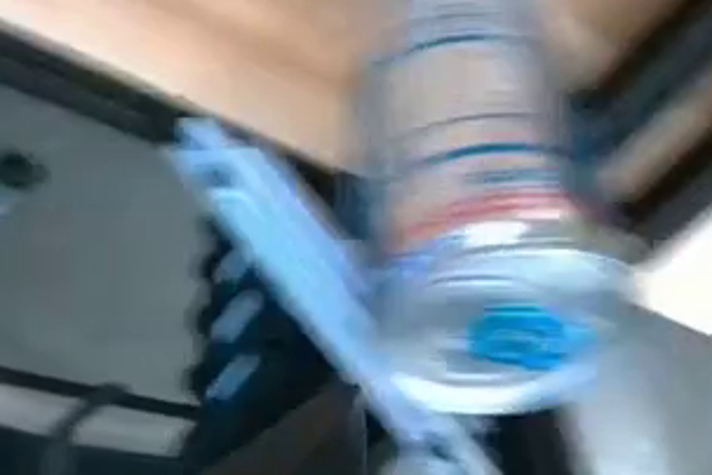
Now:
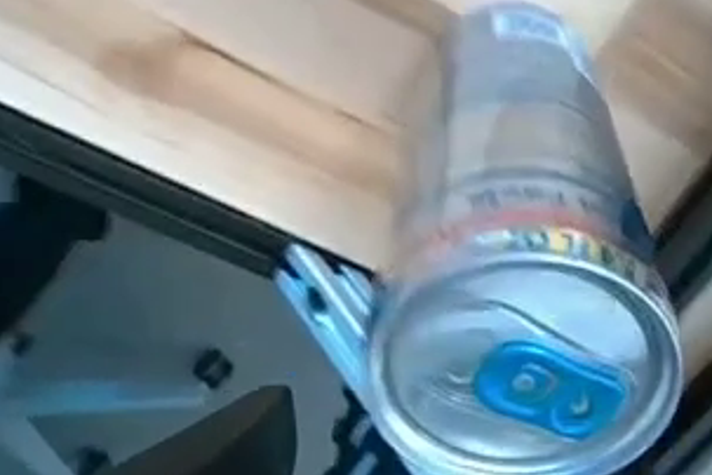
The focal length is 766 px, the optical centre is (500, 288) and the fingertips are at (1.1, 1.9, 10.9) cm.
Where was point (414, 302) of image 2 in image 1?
[422, 293]
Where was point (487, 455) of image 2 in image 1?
[465, 379]
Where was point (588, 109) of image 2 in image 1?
[540, 36]
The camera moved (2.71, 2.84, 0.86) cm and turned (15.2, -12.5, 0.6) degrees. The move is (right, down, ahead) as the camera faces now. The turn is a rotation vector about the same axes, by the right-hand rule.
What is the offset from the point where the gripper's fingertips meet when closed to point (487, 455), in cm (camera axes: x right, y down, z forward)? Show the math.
Same point in image 1: (465, 379)
Lens distortion: small
Corrected for the turn = (465, 379) rotated by (-15.2, 12.5, -0.6) degrees = (640, 600)
Disparity in x = 640 - 487 = 153 px
Pixels from centre = 640 - 500 = 140 px
Depth = (focal length * move right - pixels from centre * move ahead) / disparity = (766 * 2.71 - 140 * 0.86) / 153 = (2075.86 - 120.4) / 153 = 1955.46 / 153 = 12.8 cm
Right of the camera = (x - centre x) * depth / focal length = (487 - 500) * 12.8 / 766 = -0.2 cm
Down from the camera = (y - centre y) * depth / focal length = (455 - 288) * 12.8 / 766 = 2.8 cm
From the fingertips = (right, down, depth) - fingertips = (-0.2, 2.8, 12.8) - (1.1, 1.9, 10.9) = (-1.3, 0.9, 1.9) cm
Between the fingers? maybe
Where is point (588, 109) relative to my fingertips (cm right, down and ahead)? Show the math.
Same point in image 1: (540, 36)
Lens distortion: small
Corrected for the turn = (540, 36) rotated by (-15.2, 12.5, -0.6) degrees = (705, 242)
Disparity in y = 242 - 109 = 133 px
Pixels from centre = 242 - 288 = -46 px
Depth = (focal length * move down - pixels from centre * move ahead) / disparity = (766 * 2.84 - (-46) * 0.86) / 133 = (2175.44 - (-39.56)) / 133 = 2215 / 133 = 16.7 cm
Right of the camera = (x - centre x) * depth / focal length = (588 - 500) * 16.7 / 766 = 1.9 cm
Down from the camera = (y - centre y) * depth / focal length = (109 - 288) * 16.7 / 766 = -3.9 cm
From the fingertips = (right, down, depth) - fingertips = (1.9, -3.9, 16.7) - (1.1, 1.9, 10.9) = (0.8, -5.8, 5.8) cm
Between the fingers? no
